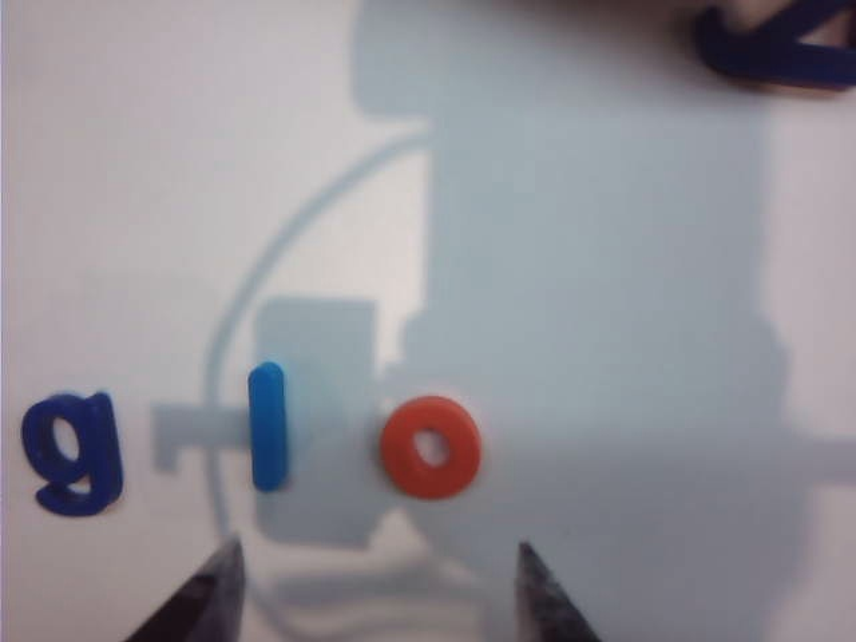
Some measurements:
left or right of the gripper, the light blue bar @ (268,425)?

left

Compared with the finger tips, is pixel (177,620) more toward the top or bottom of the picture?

bottom

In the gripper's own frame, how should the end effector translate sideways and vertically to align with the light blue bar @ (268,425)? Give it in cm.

left: 3.4 centimetres, then down: 2.0 centimetres

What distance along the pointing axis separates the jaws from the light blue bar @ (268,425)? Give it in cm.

5.3 centimetres

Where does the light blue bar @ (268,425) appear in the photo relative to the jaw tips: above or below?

above

